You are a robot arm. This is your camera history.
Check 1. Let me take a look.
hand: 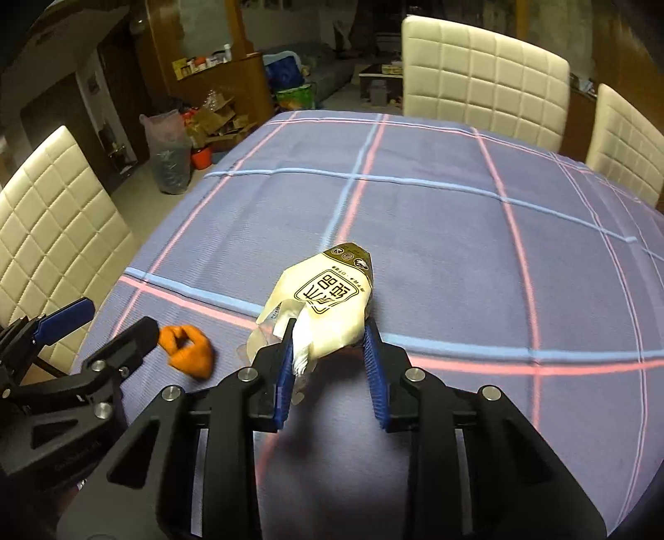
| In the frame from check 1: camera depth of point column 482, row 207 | 20.4 cm |
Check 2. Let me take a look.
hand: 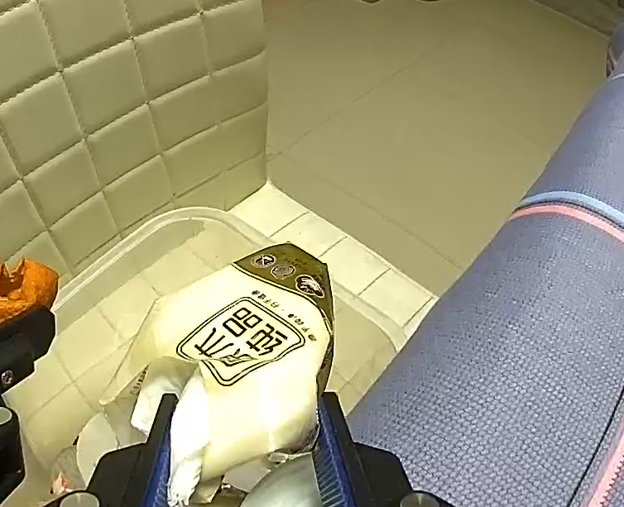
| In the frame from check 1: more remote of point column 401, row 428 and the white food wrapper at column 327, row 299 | the white food wrapper at column 327, row 299 |
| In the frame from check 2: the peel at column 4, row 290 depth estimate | 15.7 cm |
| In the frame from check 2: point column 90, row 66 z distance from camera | 35.1 cm |
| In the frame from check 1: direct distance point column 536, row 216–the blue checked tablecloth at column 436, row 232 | 12.6 cm |
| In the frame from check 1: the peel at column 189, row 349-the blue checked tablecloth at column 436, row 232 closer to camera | the peel |
